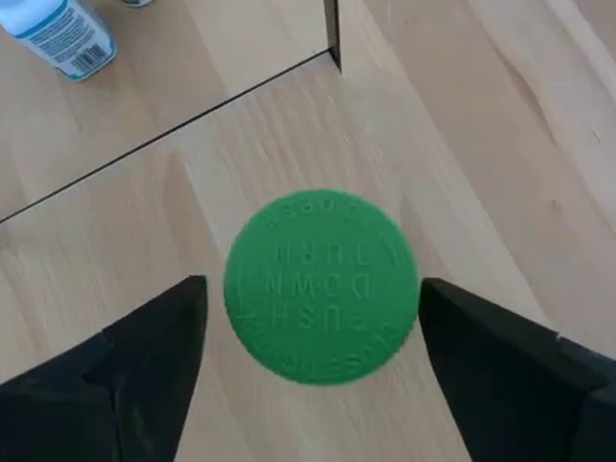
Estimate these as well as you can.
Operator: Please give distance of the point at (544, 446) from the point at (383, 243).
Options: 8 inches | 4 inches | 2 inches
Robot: 2 inches
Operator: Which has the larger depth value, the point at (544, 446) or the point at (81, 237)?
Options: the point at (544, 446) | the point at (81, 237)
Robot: the point at (81, 237)
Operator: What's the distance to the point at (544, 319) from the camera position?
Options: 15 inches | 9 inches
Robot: 9 inches
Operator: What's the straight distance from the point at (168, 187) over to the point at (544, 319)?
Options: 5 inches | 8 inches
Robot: 8 inches
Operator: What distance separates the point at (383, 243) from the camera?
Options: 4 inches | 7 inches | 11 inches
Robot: 4 inches
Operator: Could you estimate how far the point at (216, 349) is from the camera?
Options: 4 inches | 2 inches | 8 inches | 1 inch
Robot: 8 inches
